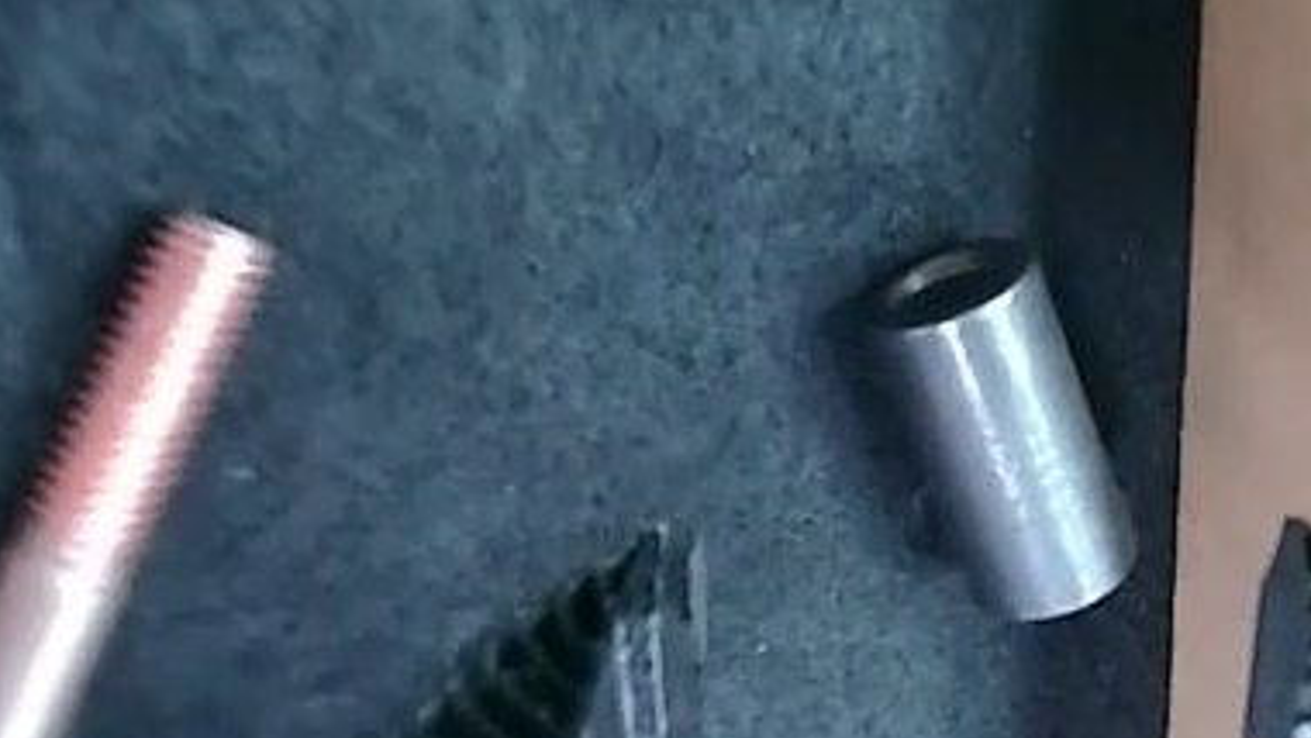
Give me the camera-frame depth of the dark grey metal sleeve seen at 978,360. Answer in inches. 6.4 in
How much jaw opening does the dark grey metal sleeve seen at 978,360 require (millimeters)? 19 mm
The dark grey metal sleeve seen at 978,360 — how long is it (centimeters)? 4.4 cm
